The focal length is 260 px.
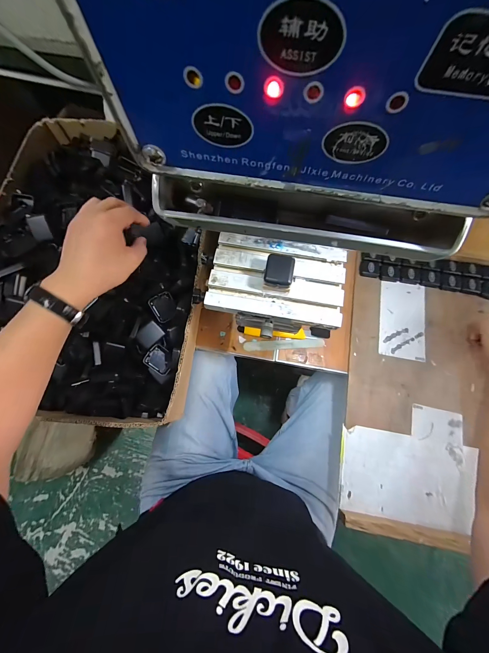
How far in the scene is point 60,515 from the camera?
3.409 feet

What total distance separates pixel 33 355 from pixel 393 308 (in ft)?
2.155

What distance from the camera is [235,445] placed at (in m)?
0.632

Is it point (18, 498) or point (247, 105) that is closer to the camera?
point (247, 105)

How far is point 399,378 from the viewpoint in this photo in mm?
548

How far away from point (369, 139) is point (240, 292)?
291 millimetres

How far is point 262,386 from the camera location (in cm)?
122.1

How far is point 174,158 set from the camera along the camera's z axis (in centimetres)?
11.6

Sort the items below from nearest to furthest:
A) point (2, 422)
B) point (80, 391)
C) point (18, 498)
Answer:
point (2, 422) → point (80, 391) → point (18, 498)

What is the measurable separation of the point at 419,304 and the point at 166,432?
2.074ft

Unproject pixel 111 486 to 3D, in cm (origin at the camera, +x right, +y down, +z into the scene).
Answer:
(-55.4, 66.6, 107.8)

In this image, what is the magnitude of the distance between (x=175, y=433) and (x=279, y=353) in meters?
0.277

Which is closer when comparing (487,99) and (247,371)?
(487,99)

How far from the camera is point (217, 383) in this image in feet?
1.943

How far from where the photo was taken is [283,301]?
373 mm

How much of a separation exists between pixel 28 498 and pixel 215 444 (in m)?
1.053

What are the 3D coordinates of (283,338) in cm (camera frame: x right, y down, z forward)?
(8.7, 2.6, 57.9)

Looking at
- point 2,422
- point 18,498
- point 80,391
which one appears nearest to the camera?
point 2,422

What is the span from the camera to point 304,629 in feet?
0.662

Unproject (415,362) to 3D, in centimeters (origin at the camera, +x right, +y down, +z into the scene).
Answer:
(37.1, 7.8, 55.9)

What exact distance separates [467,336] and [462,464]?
0.846 feet

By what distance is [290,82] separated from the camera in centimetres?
8.0

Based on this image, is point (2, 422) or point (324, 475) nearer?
point (2, 422)
